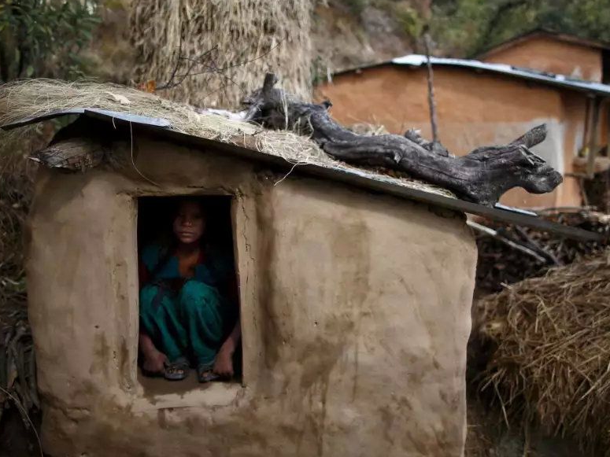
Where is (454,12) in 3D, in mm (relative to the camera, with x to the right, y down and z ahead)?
(4640, -6692, 20364)

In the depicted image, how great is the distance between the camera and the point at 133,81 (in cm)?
664

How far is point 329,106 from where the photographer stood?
5.43 meters

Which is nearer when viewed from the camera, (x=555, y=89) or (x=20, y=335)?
(x=20, y=335)

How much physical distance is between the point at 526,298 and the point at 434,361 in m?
2.66

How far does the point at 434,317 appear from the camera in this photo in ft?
13.0

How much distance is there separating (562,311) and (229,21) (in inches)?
170

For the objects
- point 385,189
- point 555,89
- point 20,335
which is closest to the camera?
point 385,189

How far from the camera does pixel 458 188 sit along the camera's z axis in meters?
3.99

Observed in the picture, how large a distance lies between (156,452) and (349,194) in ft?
6.27

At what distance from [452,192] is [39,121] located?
2.37m

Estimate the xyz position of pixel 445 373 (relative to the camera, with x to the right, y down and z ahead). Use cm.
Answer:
(85, 88, 399)

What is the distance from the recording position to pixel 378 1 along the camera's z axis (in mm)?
18402

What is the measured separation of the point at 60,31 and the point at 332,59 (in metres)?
9.87

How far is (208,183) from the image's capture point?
387 cm

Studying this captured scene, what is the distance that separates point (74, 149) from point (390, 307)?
77.6 inches

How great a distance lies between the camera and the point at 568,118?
10.5 m

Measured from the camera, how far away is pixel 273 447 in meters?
4.02

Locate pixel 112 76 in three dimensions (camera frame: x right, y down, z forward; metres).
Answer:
(-3.12, -2.47, 10.98)

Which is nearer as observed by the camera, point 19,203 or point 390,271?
point 390,271

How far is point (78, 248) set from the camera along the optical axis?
12.5 feet

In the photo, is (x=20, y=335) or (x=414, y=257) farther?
(x=20, y=335)

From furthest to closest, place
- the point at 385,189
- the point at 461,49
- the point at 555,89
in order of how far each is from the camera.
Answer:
the point at 461,49 → the point at 555,89 → the point at 385,189
